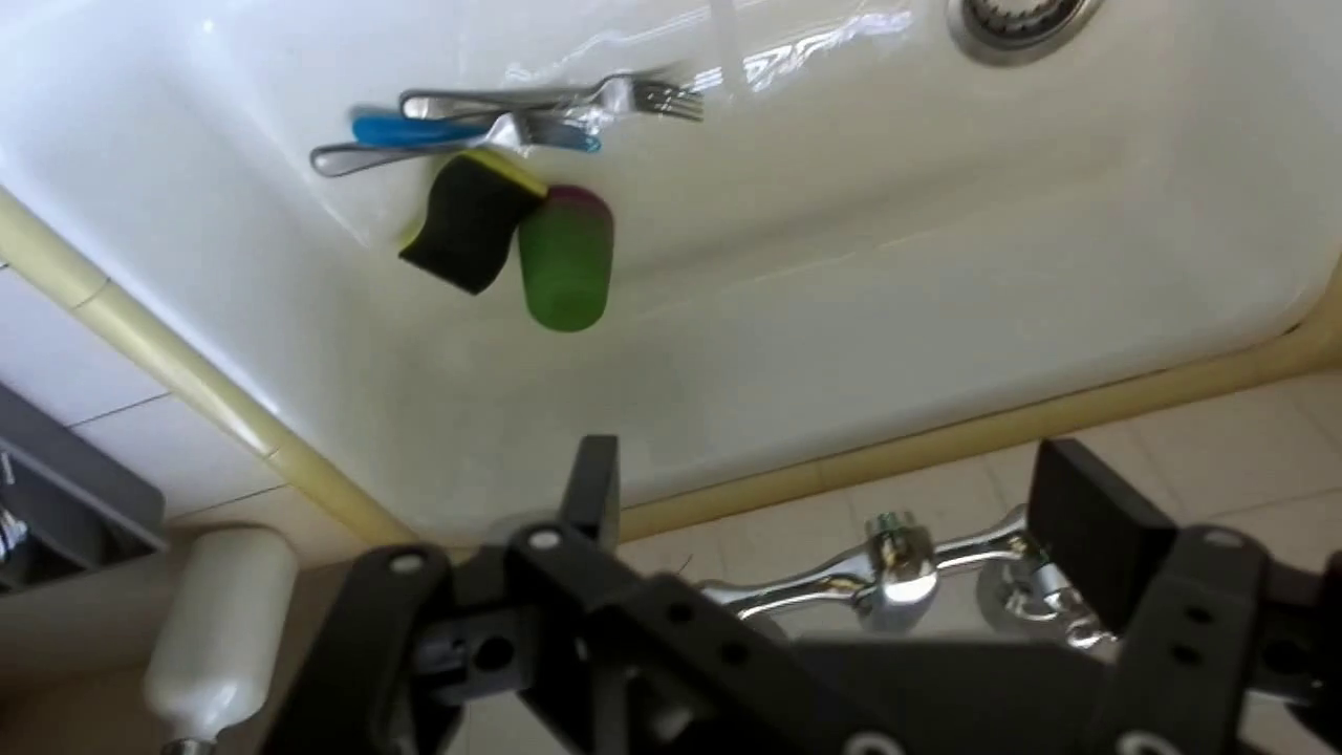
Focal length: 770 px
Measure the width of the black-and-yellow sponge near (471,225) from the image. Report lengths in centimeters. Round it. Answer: Close to 7 centimeters.
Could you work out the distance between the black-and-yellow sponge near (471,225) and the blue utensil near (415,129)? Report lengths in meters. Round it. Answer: About 0.08 meters, straight-line.
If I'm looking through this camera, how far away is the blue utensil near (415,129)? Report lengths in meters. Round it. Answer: Looks like 0.54 meters.
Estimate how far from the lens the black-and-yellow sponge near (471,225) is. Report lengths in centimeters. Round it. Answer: About 60 centimeters from the camera.
